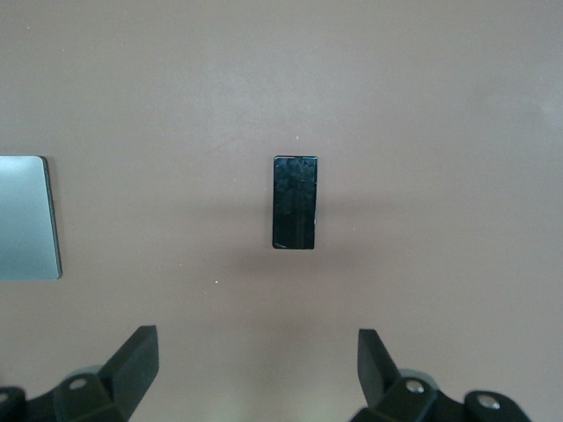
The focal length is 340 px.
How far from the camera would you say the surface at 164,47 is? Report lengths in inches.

Around 20.7 inches.

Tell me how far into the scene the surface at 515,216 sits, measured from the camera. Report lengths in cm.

59.2 centimeters or so.

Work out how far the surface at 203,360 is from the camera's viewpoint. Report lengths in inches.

I'd estimate 24.8 inches.

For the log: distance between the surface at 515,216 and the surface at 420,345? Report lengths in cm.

Roughly 28.7 centimeters in a straight line.

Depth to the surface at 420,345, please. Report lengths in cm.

Its depth is about 63.4 centimeters.

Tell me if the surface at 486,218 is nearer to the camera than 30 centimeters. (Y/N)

N

